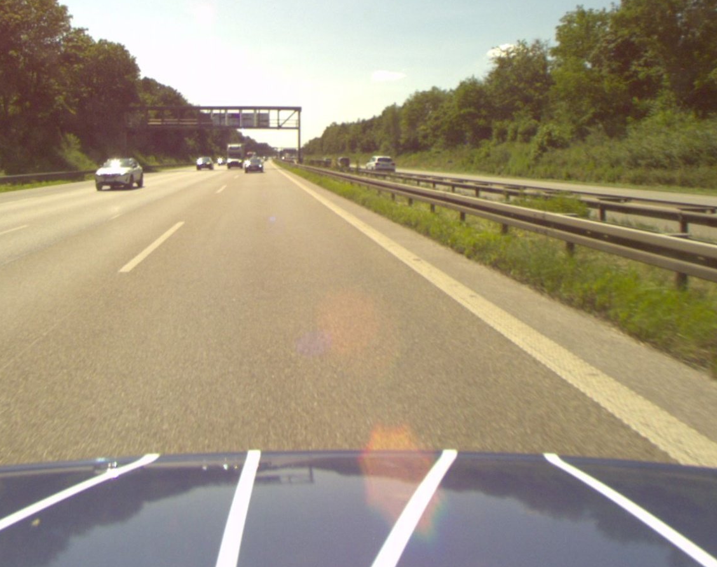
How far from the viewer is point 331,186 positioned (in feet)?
81.8

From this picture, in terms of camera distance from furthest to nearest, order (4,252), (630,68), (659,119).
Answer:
(630,68), (659,119), (4,252)

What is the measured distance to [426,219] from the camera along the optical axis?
41.7 ft

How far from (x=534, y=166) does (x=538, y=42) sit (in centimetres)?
2713

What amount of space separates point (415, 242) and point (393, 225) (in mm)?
2165

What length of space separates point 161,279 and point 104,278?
91 centimetres

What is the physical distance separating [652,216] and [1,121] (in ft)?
156

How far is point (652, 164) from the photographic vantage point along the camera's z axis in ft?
138

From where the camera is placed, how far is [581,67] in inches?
2078

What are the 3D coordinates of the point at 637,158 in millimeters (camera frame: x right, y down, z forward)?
(19028, -9161, 43941)

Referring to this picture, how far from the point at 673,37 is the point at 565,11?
3405 cm

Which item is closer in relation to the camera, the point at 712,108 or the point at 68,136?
the point at 712,108

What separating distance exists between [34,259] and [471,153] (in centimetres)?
7254

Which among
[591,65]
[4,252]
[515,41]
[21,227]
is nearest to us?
[4,252]

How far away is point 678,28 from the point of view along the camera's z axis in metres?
45.9

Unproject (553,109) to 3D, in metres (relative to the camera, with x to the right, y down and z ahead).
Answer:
(20.99, -19.65, 66.72)

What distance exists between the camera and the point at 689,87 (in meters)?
47.1

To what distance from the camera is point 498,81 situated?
262ft

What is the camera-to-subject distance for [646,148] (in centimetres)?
4258

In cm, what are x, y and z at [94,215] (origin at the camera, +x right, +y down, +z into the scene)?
(-775, -187, 1574)

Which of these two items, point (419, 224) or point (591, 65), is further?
point (591, 65)

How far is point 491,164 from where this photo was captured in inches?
2652

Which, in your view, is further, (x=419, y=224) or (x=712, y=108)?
(x=712, y=108)
